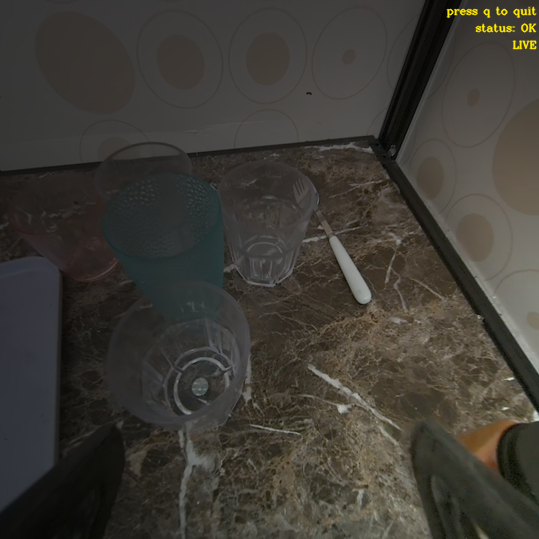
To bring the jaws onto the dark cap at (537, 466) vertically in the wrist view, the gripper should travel 4.9 cm down.
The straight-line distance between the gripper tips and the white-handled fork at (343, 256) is 25.0 cm.
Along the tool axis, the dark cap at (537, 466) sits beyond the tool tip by 2.0 cm.
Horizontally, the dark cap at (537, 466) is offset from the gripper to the right.
